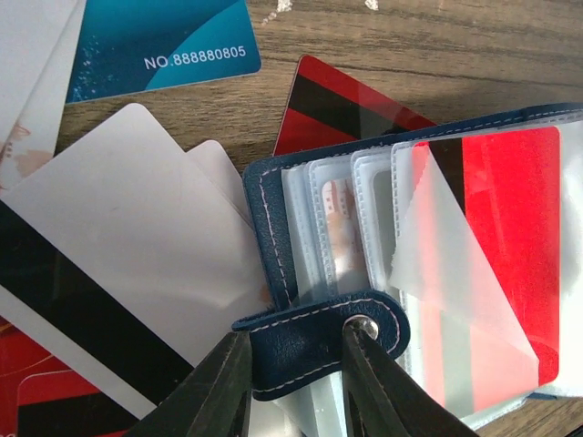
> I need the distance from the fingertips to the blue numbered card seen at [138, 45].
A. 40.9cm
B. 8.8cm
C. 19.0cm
B
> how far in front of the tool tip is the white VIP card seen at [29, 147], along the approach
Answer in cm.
0.6cm.
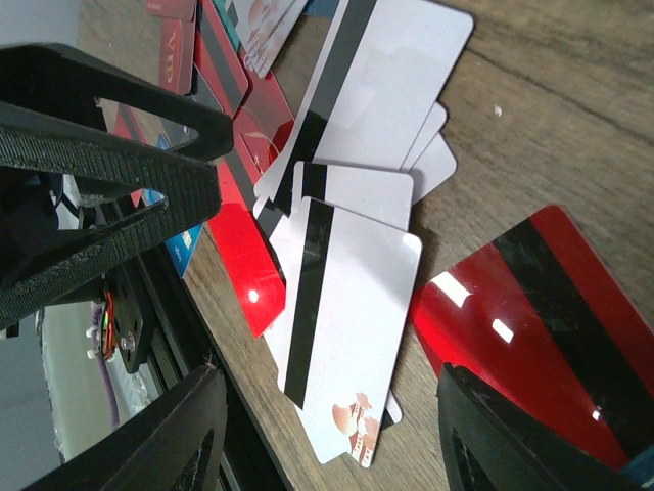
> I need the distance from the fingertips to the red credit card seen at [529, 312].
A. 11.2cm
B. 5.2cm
B
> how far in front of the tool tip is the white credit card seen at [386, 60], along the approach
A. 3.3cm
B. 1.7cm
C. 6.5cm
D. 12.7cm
C
